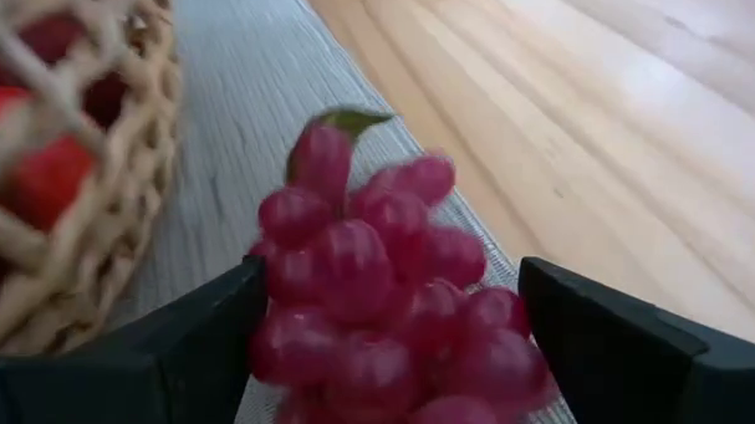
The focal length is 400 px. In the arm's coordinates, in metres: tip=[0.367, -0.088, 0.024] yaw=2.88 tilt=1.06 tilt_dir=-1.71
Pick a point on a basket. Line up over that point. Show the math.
Basket: at (75, 261)
Going straight down, the gripper lands at: (401, 270)
Gap right in the picture ≈ -0.083 m
Gap up in the picture ≈ 0.000 m
Picture right, in the arm's axes = (cos(yaw), sin(yaw)) = (cos(2.88), sin(2.88)) = (-0.966, 0.259)
Picture up, in the arm's axes = (-sin(yaw), cos(yaw)) = (-0.259, -0.966)
Move = gap right · picture right + gap up · picture up = -0.083 · (-0.966, 0.259) + 0.000 · (-0.259, -0.966) = (0.080, -0.021) m
New position = tip + move = (0.367, -0.088) + (0.080, -0.021) = (0.447, -0.109) m
Distance to move = √(0.080² + (-0.021)²) = 0.083 m
Lined up to begin with (within 0.02 m)? 0.083 ≥ 0.02, so no
